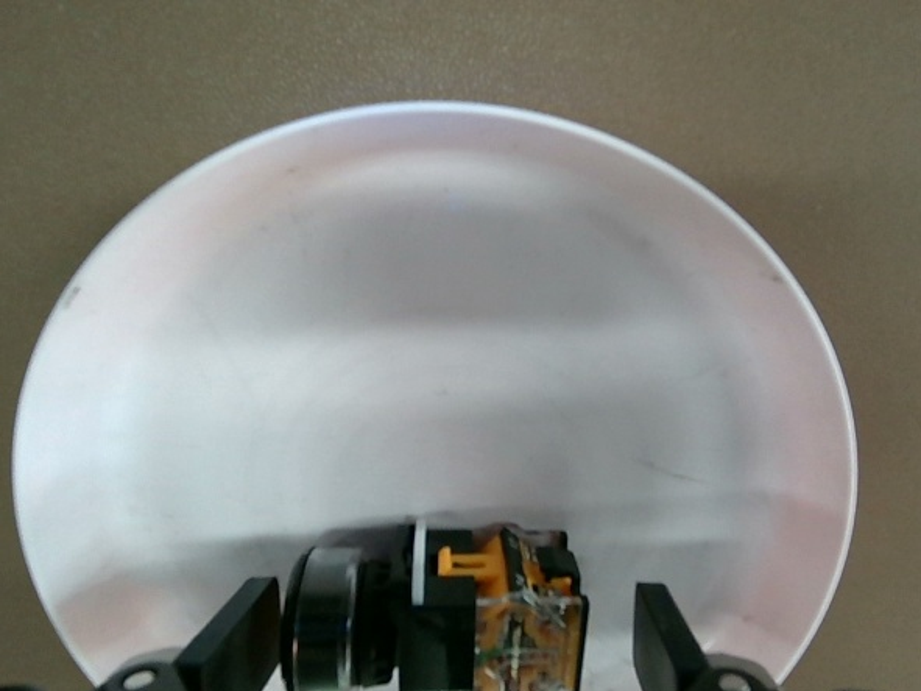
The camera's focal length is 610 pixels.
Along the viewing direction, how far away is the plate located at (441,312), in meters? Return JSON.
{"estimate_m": 0.135}
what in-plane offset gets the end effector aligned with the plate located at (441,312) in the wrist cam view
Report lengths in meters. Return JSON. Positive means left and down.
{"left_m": 0.003, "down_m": -0.077}
